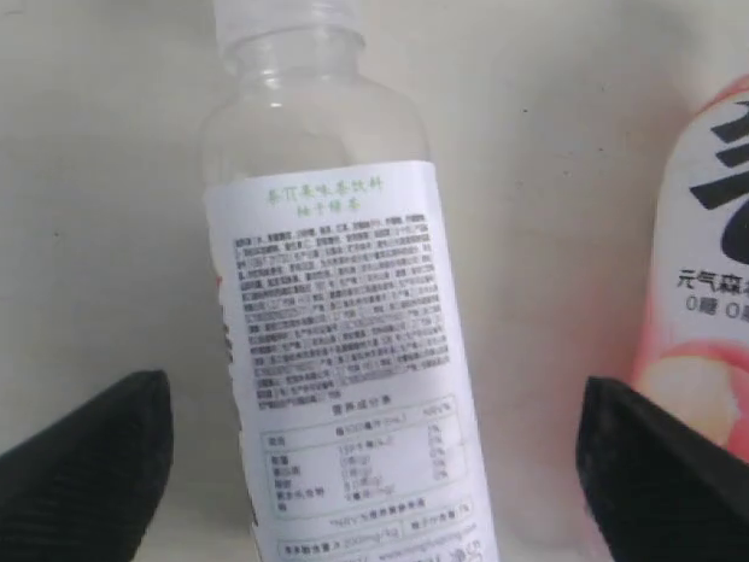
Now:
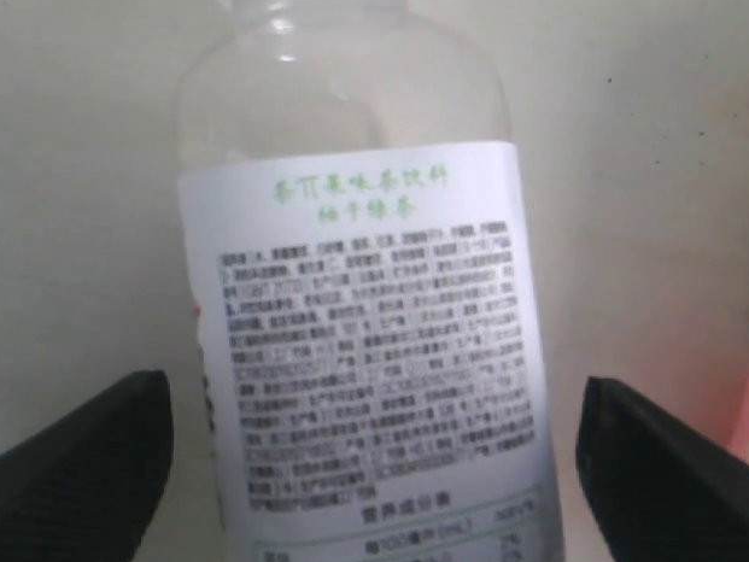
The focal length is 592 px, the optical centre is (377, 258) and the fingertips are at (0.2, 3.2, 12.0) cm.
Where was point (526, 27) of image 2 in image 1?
[456, 74]
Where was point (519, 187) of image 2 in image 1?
[435, 192]
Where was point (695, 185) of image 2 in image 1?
[596, 189]
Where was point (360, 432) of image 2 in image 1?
[329, 355]
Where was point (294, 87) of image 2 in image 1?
[282, 127]
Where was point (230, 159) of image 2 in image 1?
[238, 177]
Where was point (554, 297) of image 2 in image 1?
[484, 278]
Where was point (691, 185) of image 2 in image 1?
[593, 189]
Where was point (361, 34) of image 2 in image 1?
[330, 87]
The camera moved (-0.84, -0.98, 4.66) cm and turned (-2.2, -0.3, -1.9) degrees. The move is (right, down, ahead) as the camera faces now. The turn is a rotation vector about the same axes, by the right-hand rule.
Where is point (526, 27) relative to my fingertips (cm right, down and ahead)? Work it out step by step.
In image 1: (456, 74)
Lens distortion: small
Without the rotation = (456, 74) rotated by (2.2, 0.3, 1.9) degrees = (467, 51)
Parallax in x = 467 - 526 = -59 px
Pixels from centre = 467 - 377 = 90 px
Depth = (focal length * move right - pixels from centre * move ahead) / parallax = (592 * (-0.84) - 90 * 4.66) / (-59) = (-497.28 - 419.4) / (-59) = -916.68 / (-59) = 15.5 cm
Right of the camera = (x - centre x) * depth / focal length = (526 - 377) * 15.5 / 592 = 3.9 cm
Down from the camera = (y - centre y) * depth / focal length = (27 - 258) * 15.5 / 592 = -6.0 cm
From the fingertips = (right, down, depth) - fingertips = (3.9, -6.0, 15.5) - (0.2, 3.2, 12.0) = (3.7, -9.2, 3.5) cm
Would closing now pinch that exact spot? no
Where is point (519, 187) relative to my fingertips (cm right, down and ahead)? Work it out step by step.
In image 1: (435, 192)
Lens distortion: small
Without the rotation = (435, 192) rotated by (2.2, 0.3, 1.9) degrees = (441, 171)
Parallax in x = 441 - 519 = -78 px
Pixels from centre = 441 - 377 = 64 px
Depth = (focal length * move right - pixels from centre * move ahead) / parallax = (592 * (-0.84) - 64 * 4.66) / (-78) = (-497.28 - 298.24) / (-78) = -795.52 / (-78) = 10.2 cm
Right of the camera = (x - centre x) * depth / focal length = (519 - 377) * 10.2 / 592 = 2.4 cm
Down from the camera = (y - centre y) * depth / focal length = (187 - 258) * 10.2 / 592 = -1.2 cm
From the fingertips = (right, down, depth) - fingertips = (2.4, -1.2, 10.2) - (0.2, 3.2, 12.0) = (2.2, -4.4, -1.8) cm
Would closing now pinch that exact spot? no
